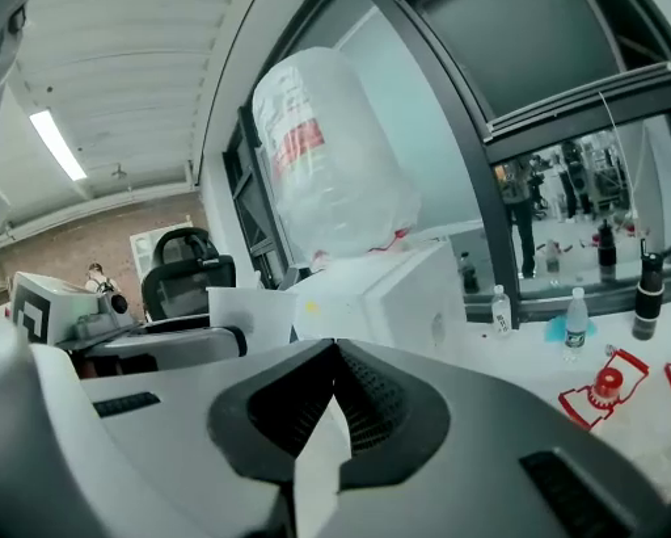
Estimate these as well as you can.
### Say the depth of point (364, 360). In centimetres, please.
I'd estimate 8.4 centimetres.

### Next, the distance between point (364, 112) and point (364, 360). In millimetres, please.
That's roughly 393 millimetres.

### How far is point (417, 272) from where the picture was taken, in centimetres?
The depth is 28.5 centimetres.

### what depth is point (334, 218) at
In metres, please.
The depth is 0.332 metres.

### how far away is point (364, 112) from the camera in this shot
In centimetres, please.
About 29.7 centimetres.

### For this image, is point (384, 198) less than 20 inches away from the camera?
yes

